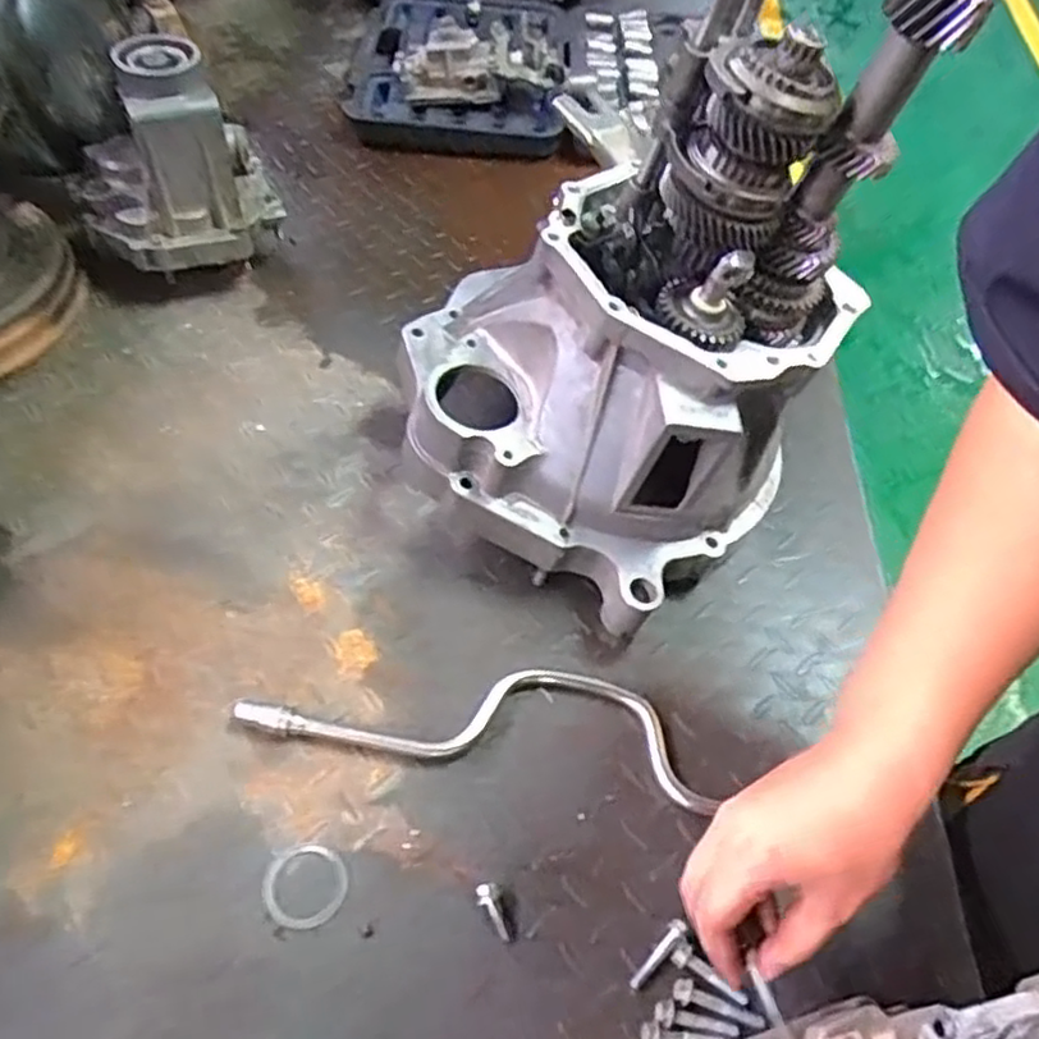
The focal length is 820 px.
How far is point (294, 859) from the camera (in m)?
0.511
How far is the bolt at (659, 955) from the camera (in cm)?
49.9
